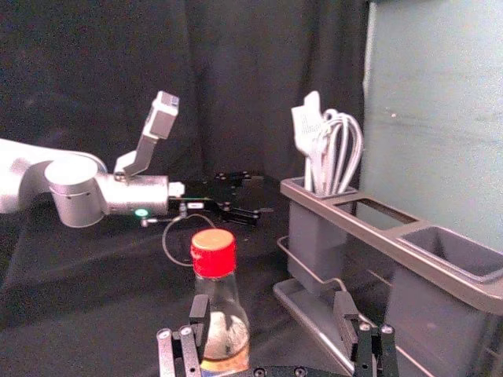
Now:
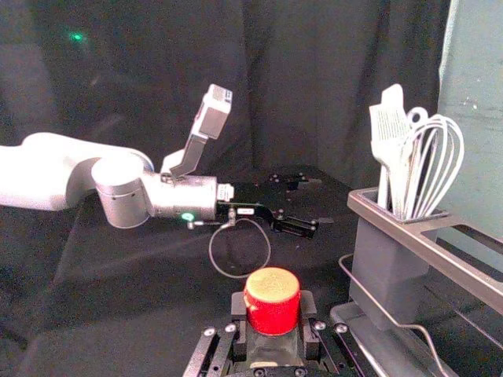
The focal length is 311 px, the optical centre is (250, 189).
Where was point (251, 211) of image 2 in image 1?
[200, 205]
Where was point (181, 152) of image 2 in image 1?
[133, 153]
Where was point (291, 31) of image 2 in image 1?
[233, 47]
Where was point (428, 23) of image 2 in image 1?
[351, 43]
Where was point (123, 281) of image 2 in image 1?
[80, 280]
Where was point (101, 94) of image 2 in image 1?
[48, 104]
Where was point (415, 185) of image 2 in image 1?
[330, 171]
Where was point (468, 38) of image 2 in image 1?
[383, 57]
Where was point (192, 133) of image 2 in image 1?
[144, 134]
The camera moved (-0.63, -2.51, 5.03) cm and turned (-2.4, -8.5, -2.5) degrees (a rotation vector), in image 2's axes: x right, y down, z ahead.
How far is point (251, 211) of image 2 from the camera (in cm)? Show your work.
Match in image 1: (200, 205)
Lens distortion: small
Corrected for the turn = (200, 205) rotated by (2.4, 8.5, 2.5) degrees = (246, 191)
Disparity in y = 191 - 211 = -20 px
Pixels from centre = 191 - 189 = 2 px
Depth = (focal length * move down - pixels from centre * move ahead) / disparity = (311 * (-2.51) - 2 * 5.03) / (-20) = (-780.61 - 10.06) / (-20) = -790.67 / (-20) = 39.5 cm
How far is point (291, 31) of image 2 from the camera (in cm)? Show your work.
Match in image 1: (233, 47)
Lens distortion: small
Corrected for the turn = (233, 47) rotated by (2.4, 8.5, 2.5) degrees = (286, 31)
Disparity in x = 286 - 291 = -5 px, too small to triangulate
Depth by eye: about 73.4 cm
